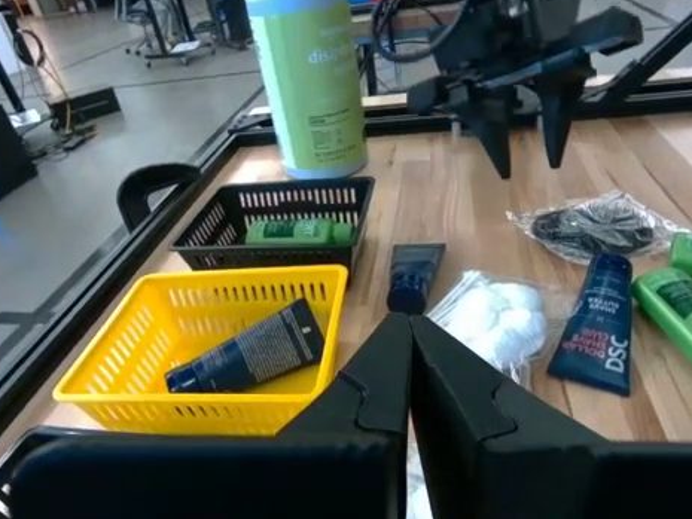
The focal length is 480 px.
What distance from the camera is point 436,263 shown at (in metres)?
0.388

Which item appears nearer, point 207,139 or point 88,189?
point 88,189

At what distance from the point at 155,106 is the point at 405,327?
469.8 cm

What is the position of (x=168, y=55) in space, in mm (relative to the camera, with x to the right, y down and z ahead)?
(-1964, -2264, 5400)

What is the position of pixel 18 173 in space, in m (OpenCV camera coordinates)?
(-2.124, -0.560, 3.175)

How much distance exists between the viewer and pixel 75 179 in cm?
315.2

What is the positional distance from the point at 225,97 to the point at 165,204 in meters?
3.957

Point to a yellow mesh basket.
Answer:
(198, 414)

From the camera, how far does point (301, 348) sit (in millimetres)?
324

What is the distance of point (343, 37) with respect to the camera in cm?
49.9

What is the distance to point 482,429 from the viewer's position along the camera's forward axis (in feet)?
0.195

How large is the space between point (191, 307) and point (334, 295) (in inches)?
4.31

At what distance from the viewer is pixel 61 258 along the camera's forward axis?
2.327 m

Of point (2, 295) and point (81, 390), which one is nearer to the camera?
point (81, 390)

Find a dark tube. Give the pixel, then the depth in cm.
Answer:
[252,351], 31.5 cm

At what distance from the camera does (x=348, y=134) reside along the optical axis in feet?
1.798

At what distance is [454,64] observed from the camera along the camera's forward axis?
0.371 meters

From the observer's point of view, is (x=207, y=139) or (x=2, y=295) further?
(x=207, y=139)

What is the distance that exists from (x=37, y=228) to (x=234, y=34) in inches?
148.93
